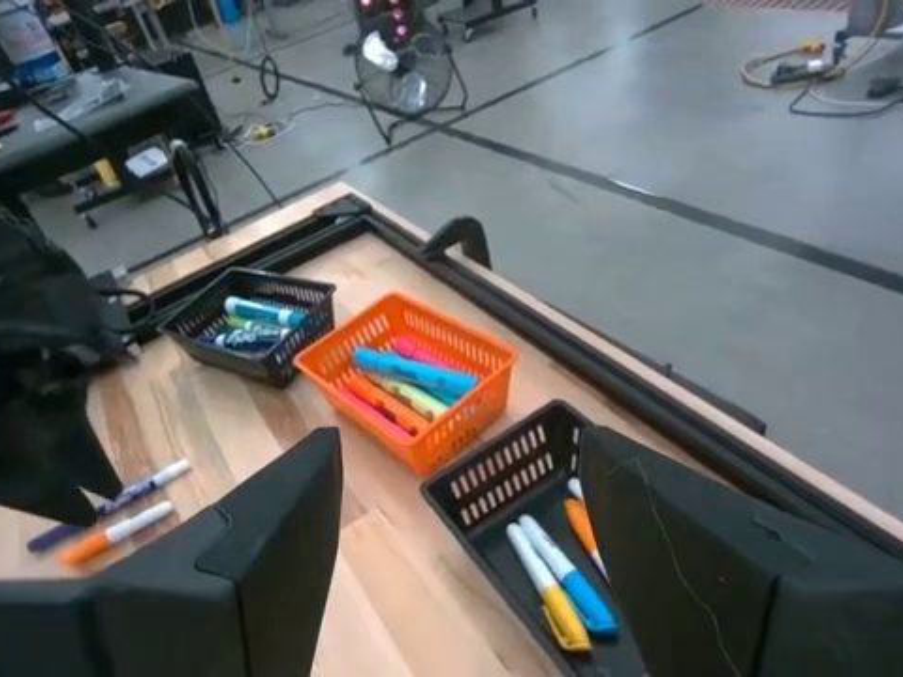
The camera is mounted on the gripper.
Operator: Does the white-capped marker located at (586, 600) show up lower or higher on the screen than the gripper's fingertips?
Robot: Lower.
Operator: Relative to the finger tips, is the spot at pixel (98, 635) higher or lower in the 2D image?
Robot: Lower.
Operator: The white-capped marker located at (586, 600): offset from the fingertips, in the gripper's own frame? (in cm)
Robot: 9.0 to the right, 19.8 down and 16.9 forward
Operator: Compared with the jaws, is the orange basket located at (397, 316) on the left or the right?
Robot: left
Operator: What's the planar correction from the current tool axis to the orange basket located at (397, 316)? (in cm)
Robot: 1.6 to the left and 11.6 down
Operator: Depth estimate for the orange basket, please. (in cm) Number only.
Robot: 54.4
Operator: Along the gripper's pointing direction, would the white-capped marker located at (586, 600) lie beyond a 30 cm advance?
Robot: No.
